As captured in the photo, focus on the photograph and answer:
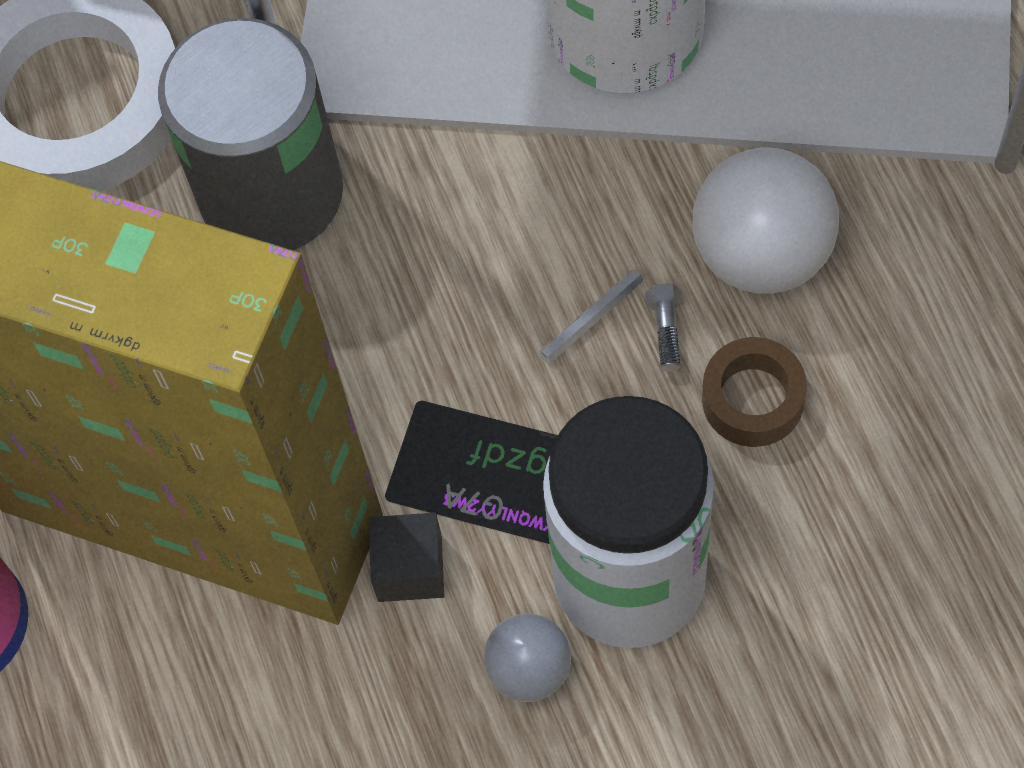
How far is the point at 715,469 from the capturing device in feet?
3.44

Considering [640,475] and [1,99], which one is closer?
[640,475]

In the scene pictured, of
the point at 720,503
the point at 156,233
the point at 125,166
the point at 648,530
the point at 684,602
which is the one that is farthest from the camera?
the point at 125,166

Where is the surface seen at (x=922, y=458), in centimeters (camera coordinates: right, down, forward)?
(19.5, 3.5, 104.6)

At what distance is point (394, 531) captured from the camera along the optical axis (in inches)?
39.87

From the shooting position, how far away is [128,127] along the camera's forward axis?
111.4 cm

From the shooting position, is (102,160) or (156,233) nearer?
(156,233)

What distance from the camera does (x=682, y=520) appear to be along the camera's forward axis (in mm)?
889

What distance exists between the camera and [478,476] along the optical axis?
3.457 feet

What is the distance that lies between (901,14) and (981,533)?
28.2 cm

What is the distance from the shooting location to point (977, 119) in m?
1.11

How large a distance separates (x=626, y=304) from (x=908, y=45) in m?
0.20

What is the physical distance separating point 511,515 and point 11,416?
0.831ft

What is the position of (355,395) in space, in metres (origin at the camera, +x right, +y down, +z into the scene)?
(-0.076, 0.006, 1.075)

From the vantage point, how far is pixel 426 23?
45.25 inches

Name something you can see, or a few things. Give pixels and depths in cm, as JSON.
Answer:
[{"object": "ball", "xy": [765, 220], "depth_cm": 102.6}]

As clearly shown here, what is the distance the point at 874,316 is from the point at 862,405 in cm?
4.8

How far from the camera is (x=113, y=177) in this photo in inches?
44.13
